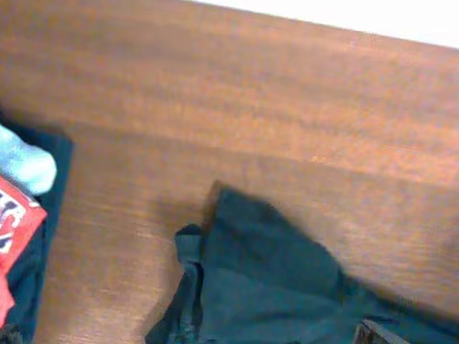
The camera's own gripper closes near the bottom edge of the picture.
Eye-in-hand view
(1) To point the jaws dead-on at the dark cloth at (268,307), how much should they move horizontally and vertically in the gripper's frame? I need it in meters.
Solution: Shift 0.068 meters to the right and 0.157 meters down.
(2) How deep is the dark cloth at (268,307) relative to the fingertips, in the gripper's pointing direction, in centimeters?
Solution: 19.6 centimeters from the fingertips.
